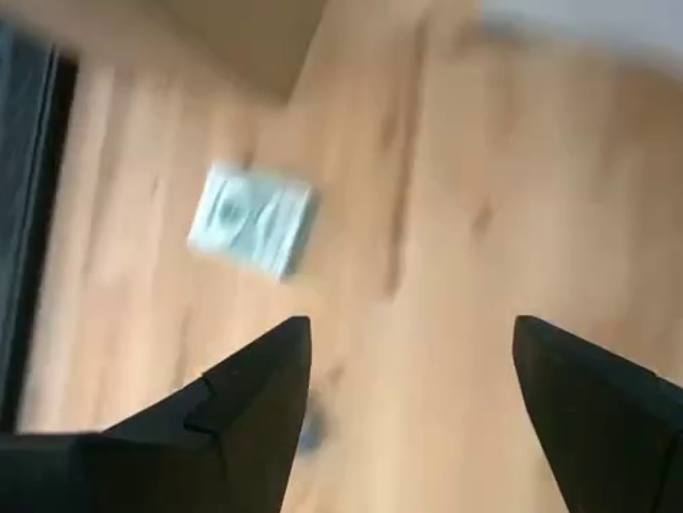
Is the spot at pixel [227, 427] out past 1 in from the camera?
yes

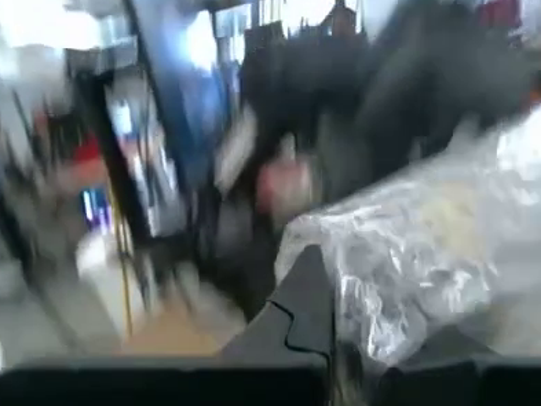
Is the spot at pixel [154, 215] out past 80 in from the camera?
no

